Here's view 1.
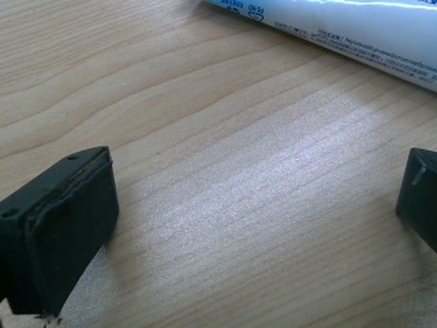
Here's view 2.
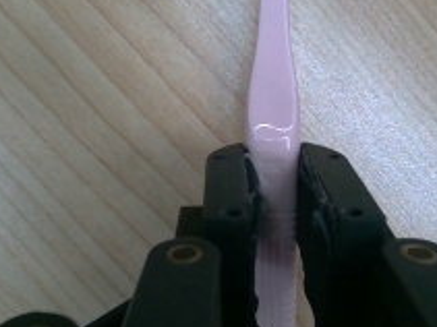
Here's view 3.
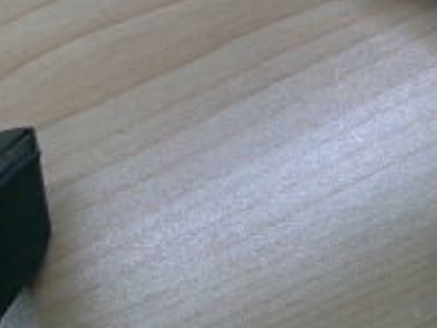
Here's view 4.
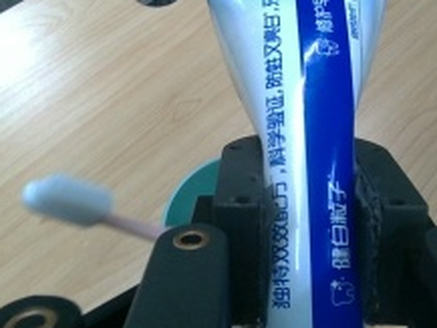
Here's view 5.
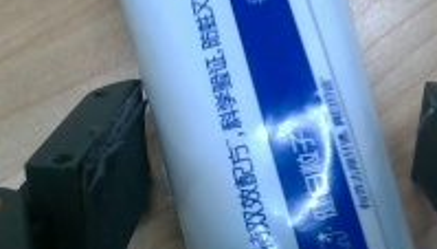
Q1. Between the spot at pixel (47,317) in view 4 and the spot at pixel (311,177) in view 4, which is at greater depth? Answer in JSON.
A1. {"value": "spot at pixel (311,177) in view 4"}

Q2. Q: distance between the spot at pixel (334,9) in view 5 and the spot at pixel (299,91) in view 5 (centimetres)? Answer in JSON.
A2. {"value_cm": 1.7}

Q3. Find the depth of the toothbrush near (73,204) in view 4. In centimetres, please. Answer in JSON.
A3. {"value_cm": 15.7}

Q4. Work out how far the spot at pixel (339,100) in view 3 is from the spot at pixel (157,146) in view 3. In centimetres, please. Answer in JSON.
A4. {"value_cm": 4.5}

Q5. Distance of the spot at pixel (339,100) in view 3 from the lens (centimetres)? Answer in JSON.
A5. {"value_cm": 11.3}

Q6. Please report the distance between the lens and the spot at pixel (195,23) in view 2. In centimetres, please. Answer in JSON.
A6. {"value_cm": 12.4}

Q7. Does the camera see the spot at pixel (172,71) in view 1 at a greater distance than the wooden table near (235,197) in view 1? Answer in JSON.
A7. {"value": true}

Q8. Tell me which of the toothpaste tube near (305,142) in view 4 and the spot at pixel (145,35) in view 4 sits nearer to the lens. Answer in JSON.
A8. {"value": "toothpaste tube near (305,142) in view 4"}

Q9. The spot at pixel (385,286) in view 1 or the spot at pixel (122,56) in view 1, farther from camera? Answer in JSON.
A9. {"value": "spot at pixel (122,56) in view 1"}

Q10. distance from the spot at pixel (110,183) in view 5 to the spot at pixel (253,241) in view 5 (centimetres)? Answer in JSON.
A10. {"value_cm": 2.5}

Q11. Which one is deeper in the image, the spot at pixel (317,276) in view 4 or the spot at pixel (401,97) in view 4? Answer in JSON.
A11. {"value": "spot at pixel (401,97) in view 4"}

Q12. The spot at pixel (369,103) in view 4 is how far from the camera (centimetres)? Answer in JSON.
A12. {"value_cm": 36.6}

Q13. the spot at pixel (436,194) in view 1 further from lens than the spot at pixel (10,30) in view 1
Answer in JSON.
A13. {"value": false}

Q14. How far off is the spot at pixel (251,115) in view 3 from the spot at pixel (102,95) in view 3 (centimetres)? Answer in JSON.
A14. {"value_cm": 3.6}

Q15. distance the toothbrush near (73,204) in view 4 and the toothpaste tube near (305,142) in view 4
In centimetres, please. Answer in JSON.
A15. {"value_cm": 9.5}

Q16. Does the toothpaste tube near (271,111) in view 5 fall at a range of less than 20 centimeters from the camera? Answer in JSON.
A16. {"value": true}

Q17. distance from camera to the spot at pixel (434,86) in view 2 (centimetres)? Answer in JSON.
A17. {"value_cm": 12.2}

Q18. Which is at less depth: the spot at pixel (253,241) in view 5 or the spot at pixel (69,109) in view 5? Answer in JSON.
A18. {"value": "spot at pixel (253,241) in view 5"}

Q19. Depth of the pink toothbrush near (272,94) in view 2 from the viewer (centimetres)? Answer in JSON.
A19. {"value_cm": 9.9}

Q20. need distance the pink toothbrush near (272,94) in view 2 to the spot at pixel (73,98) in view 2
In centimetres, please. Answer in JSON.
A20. {"value_cm": 5.9}

